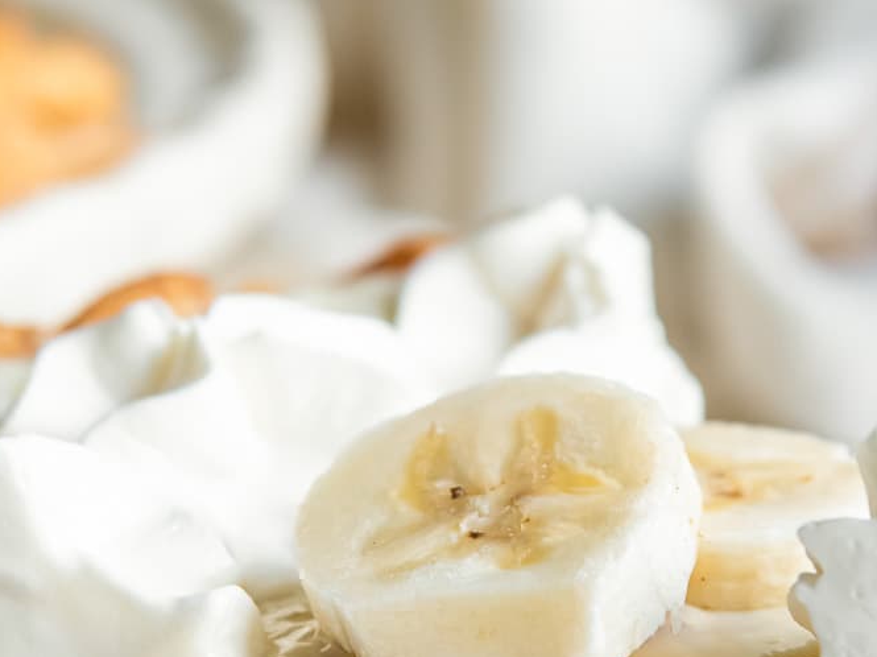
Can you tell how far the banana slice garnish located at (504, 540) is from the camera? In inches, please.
14.2 inches
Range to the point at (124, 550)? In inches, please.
14.6 inches
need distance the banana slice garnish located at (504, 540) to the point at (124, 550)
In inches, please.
1.2 inches
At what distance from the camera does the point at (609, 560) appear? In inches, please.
14.0 inches
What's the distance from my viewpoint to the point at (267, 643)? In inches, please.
14.5 inches
